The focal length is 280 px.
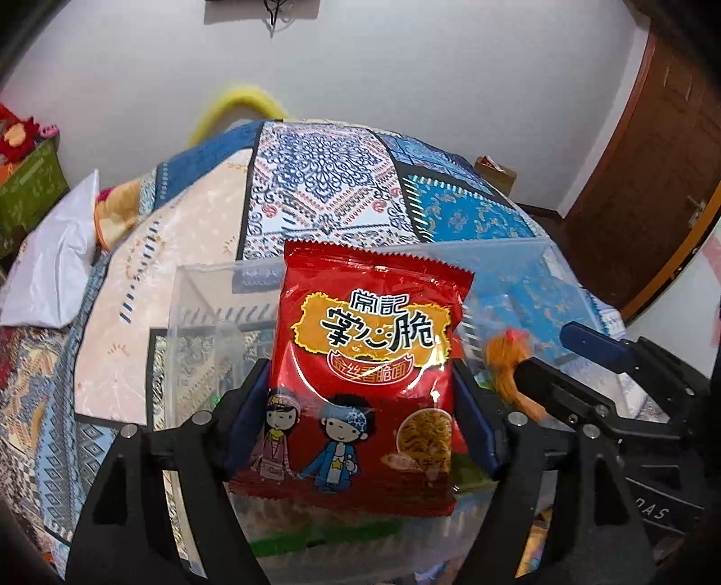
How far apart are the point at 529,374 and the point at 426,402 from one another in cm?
5.3

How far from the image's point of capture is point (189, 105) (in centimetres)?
74.0

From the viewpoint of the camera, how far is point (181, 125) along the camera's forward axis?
793mm

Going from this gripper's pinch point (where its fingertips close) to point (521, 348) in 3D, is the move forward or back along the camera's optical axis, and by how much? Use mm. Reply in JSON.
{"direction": "forward", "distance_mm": 29}

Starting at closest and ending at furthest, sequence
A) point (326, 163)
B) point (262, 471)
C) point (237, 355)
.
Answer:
point (262, 471), point (237, 355), point (326, 163)

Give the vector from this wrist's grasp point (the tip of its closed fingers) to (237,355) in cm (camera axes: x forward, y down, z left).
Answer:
(4.9, 1.2, 8.8)

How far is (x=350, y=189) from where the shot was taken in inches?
10.86

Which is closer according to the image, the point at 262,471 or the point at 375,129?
the point at 262,471

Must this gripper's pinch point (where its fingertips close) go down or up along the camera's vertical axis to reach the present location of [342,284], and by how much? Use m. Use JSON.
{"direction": "up", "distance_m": 0.037}

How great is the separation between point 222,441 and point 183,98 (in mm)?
1201

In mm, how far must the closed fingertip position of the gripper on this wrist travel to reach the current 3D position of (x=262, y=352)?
87

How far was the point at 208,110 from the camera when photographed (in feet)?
2.592

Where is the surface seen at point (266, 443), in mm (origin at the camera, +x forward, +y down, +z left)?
(85, 55, 34)

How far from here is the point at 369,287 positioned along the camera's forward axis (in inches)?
4.66

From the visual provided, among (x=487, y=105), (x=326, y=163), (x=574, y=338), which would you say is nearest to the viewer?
(x=574, y=338)

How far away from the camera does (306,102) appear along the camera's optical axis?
89.1 cm

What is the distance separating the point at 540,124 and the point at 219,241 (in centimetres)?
166.1

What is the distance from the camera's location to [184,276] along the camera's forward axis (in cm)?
12.5

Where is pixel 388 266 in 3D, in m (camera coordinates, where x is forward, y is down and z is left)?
(0.125, -0.011, -0.012)

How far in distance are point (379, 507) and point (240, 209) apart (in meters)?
0.262

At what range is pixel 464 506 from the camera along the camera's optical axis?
0.125 metres

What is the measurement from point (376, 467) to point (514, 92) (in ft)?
4.986

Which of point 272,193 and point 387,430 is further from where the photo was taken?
point 272,193

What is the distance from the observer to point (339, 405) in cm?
9.3

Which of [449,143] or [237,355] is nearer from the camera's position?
[237,355]

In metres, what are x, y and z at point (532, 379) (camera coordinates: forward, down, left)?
(0.103, 0.040, -0.077)
